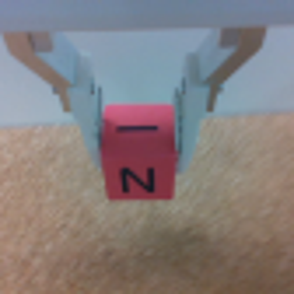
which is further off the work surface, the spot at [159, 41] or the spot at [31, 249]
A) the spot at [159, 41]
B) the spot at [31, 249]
A
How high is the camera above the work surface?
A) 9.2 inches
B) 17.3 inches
A
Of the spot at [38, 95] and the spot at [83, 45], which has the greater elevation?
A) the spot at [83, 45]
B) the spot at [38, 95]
A
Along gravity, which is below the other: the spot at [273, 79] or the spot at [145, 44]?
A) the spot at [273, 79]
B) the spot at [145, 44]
A
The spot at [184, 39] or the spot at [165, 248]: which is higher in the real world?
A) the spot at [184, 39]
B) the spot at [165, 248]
A
